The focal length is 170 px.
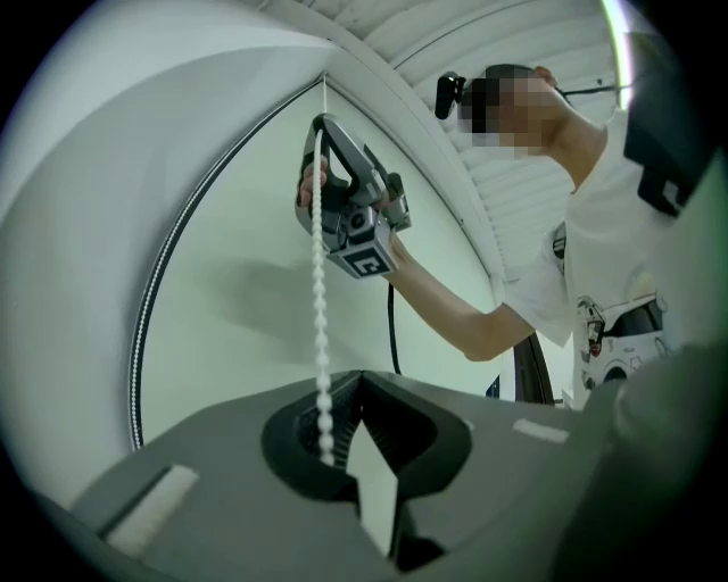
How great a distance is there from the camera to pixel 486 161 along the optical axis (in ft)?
3.707

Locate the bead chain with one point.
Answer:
(322, 340)

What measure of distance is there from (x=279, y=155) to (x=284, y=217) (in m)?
0.175

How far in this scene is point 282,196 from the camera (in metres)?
0.300

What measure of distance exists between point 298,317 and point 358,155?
0.807 ft

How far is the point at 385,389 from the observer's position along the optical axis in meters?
0.079

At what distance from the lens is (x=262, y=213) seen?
0.265 m

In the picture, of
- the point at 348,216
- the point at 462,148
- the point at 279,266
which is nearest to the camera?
the point at 348,216

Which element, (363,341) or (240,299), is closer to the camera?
(240,299)

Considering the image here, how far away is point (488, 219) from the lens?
5.766 ft

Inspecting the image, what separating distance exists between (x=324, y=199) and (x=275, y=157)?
25.9 cm

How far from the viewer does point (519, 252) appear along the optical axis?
2.227 metres

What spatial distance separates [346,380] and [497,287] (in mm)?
3257

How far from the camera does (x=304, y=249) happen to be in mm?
311

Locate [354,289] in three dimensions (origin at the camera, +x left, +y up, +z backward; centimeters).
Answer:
(1.6, 0.1, -36.7)

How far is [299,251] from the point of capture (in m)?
0.303

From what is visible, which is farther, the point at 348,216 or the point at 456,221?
the point at 456,221

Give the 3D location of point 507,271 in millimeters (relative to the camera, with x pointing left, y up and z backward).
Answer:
(-2886, 369, -2793)
